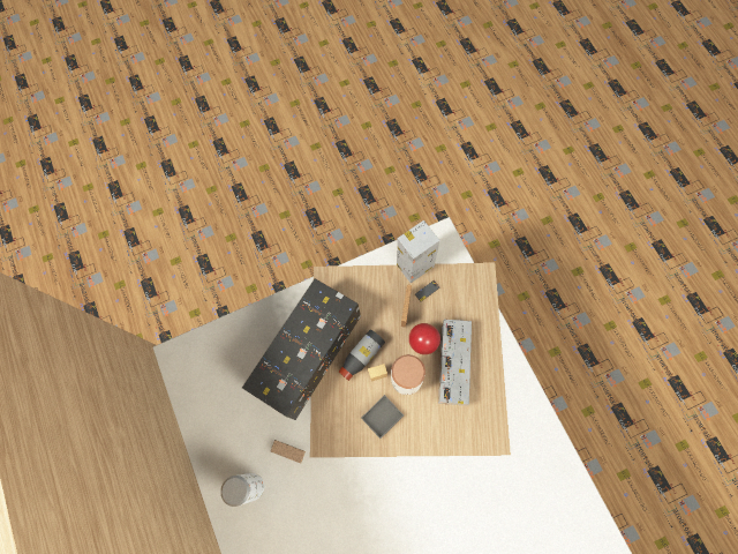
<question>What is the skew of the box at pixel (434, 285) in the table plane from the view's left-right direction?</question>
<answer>37 deg</answer>
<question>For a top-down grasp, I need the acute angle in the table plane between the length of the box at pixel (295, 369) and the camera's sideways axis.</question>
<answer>58 deg</answer>
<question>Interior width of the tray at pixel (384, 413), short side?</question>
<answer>0.053 m</answer>
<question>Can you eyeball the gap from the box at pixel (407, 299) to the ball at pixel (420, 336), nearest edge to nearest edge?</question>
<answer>0.016 m</answer>
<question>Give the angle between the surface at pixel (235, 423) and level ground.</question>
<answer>0 deg</answer>
